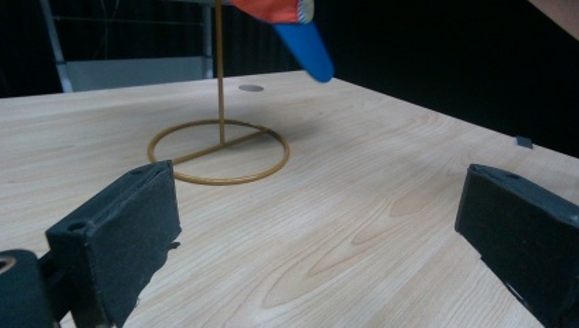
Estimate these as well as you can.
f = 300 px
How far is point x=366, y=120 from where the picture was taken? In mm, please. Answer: Around 489mm.
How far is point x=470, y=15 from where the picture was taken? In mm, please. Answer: Around 966mm.
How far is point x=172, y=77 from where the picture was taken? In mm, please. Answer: Around 1757mm.
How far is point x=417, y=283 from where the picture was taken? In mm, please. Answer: Around 201mm.
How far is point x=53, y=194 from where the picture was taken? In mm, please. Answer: Around 245mm.
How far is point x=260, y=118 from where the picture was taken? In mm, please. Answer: Around 446mm.
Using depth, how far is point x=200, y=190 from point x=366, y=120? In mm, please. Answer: Estimated: 318mm.
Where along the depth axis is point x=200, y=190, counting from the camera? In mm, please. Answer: Approximately 271mm.
